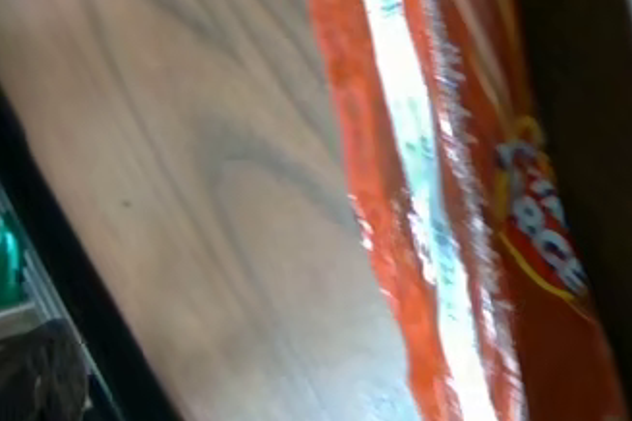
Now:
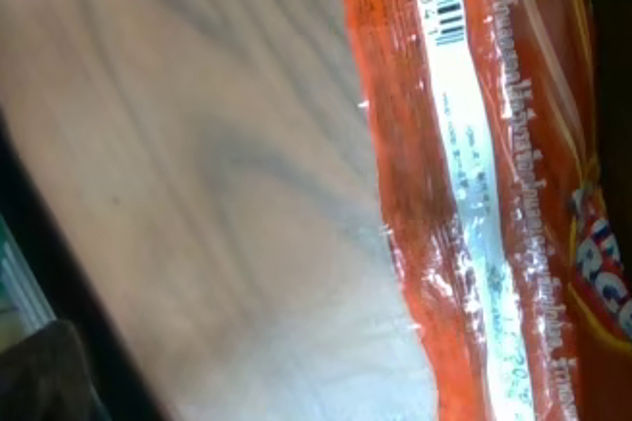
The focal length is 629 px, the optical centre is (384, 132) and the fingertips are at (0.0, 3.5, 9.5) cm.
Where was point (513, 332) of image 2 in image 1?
[456, 282]
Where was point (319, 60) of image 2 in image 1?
[300, 54]
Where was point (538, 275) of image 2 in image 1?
[473, 225]
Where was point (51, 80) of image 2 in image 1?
[65, 91]
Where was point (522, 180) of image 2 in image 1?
[456, 138]
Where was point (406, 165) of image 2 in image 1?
[364, 135]
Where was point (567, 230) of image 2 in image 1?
[496, 183]
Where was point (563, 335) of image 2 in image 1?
[499, 281]
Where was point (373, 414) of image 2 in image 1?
[363, 394]
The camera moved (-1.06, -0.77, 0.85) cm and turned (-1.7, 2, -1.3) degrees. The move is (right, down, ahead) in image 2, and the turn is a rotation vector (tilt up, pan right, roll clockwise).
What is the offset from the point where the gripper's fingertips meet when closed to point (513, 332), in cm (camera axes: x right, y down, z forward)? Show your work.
Match in image 1: (456, 282)
Lens distortion: small
Corrected for the turn = (456, 282) rotated by (1.7, -2, 1.3) degrees = (430, 263)
Disparity in x = 430 - 513 = -83 px
Pixels from centre = 430 - 384 = 46 px
Depth = (focal length · move right - pixels from centre · move ahead) / disparity = (629 · (-1.06) - 46 · 0.85) / (-83) = (-666.74 - 39.1) / (-83) = -705.84 / (-83) = 8.5 cm
Right of the camera = (x - centre x) · depth / focal length = (513 - 384) · 8.5 / 629 = 1.7 cm
Down from the camera = (y - centre y) · depth / focal length = (332 - 132) · 8.5 / 629 = 2.7 cm
From the fingertips = (right, down, depth) - fingertips = (1.7, 2.7, 8.5) - (0.0, 3.5, 9.5) = (1.7, -0.8, -1.0) cm
Between the fingers? maybe
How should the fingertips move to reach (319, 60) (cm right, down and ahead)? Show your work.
Match in image 1: (300, 54)
Lens distortion: small
Corrected for the turn = (300, 54) rotated by (1.7, -2, 1.3) degrees = (279, 32)
Disparity in x = 279 - 319 = -40 px
Pixels from centre = 279 - 384 = -105 px
Depth = (focal length · move right - pixels from centre · move ahead) / disparity = (629 · (-1.06) - (-105) · 0.85) / (-40) = (-666.74 - (-89.25)) / (-40) = -577.49 / (-40) = 14.4 cm
Right of the camera = (x - centre x) · depth / focal length = (319 - 384) · 14.4 / 629 = -1.5 cm
Down from the camera = (y - centre y) · depth / focal length = (60 - 132) · 14.4 / 629 = -1.6 cm
From the fingertips = (right, down, depth) - fingertips = (-1.5, -1.6, 14.4) - (0.0, 3.5, 9.5) = (-1.5, -5.1, 4.9) cm
Between the fingers? no
